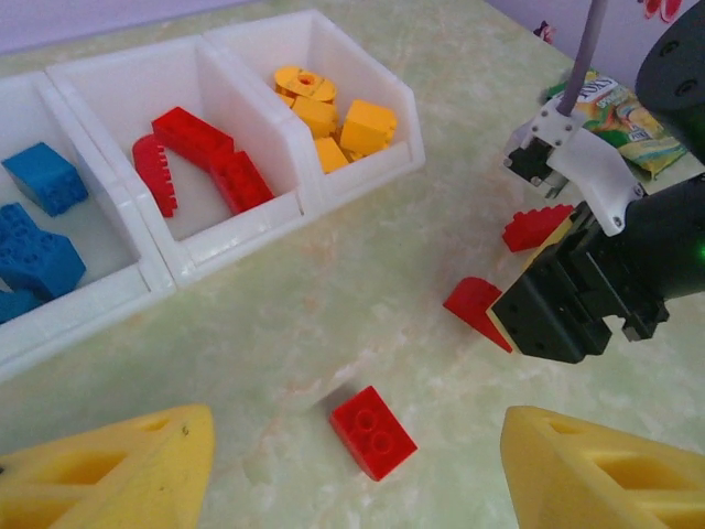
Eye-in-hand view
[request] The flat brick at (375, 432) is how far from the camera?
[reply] 0.265 metres
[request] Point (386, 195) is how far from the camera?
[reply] 0.406 metres
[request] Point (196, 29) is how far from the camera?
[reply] 0.499 metres
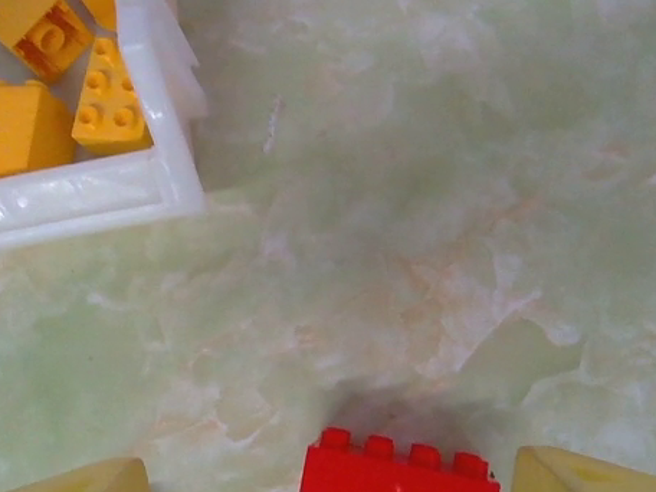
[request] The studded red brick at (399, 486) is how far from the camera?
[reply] 0.180 metres
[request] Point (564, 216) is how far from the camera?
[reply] 0.228 metres
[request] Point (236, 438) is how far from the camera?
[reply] 0.219 metres
